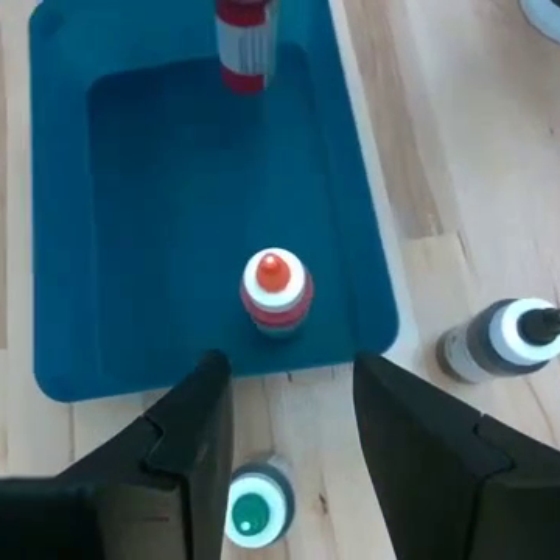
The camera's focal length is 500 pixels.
Tell me the horizontal and vertical moves to align the end effector with the green-topped bottle at 257,511. Use cm. 0.6 cm to the left, 10.0 cm down.
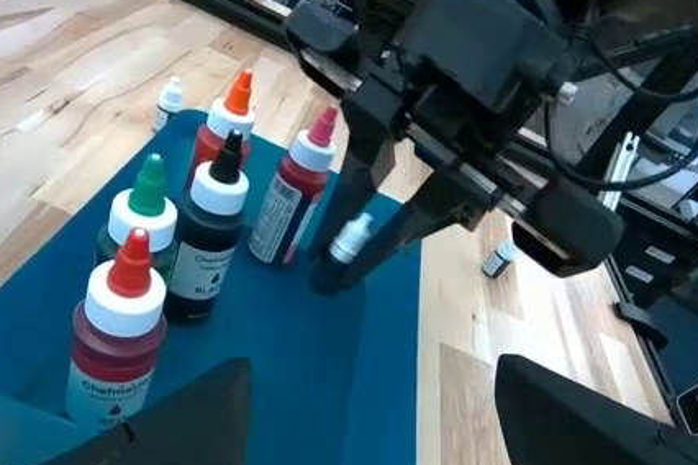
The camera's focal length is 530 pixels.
Tell me the horizontal and vertical moves to align the end effector with the green-capped bottle at 145,212. Use cm. 8.7 cm to the left, 1.0 cm up.
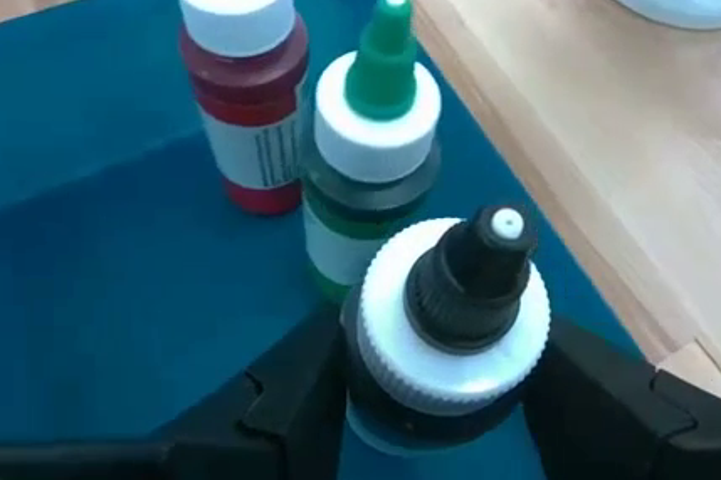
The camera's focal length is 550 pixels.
Tell me the horizontal and vertical moves to align the end effector with the red-topped bottle at 236,66. Use cm. 4.6 cm to the left, 4.6 cm up.
